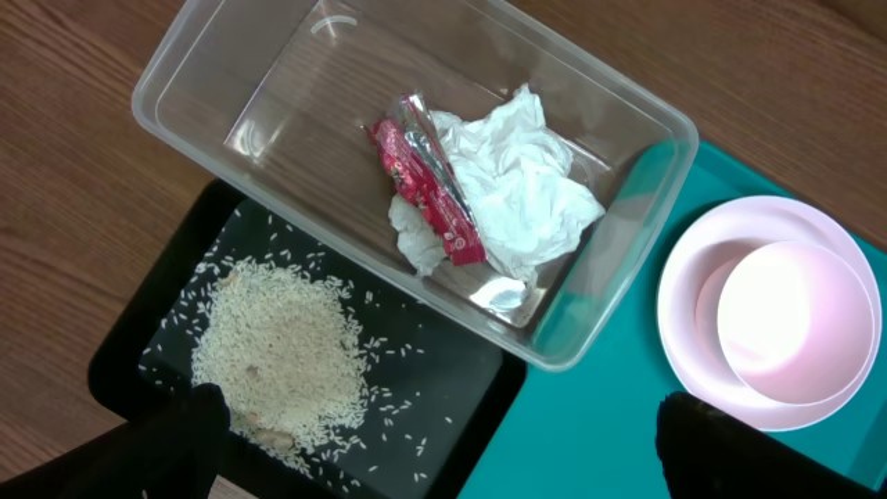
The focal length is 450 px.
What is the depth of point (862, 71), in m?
0.405
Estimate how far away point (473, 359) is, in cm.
36.4
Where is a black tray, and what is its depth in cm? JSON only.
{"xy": [153, 345], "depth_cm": 34.9}
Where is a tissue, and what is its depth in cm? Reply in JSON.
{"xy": [520, 180], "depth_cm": 34.4}
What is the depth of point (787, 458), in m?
0.065
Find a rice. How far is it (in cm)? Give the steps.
Pixel: (283, 352)
Endpoints: (222, 278), (340, 425)
Span in pixels = √((340 − 222)² + (425 − 278)²) = 189 px
Actual span ≈ 14.9 cm
Depth = focal length × actual span / span in pixels = 450 × 14.9 / 189 = 35.5 cm
